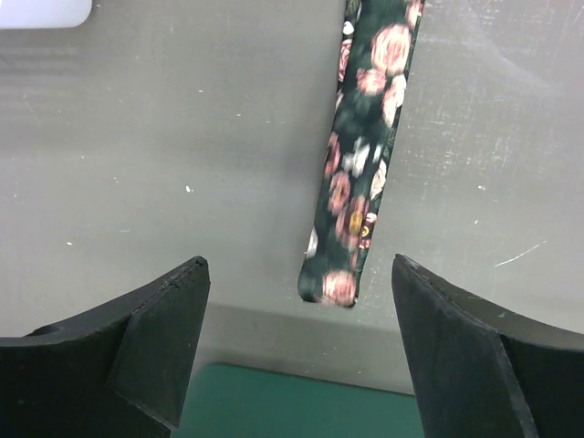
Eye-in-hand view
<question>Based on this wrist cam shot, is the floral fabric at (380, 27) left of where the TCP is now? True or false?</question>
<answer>False</answer>
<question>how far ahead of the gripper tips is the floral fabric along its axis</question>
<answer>0.112 m</answer>
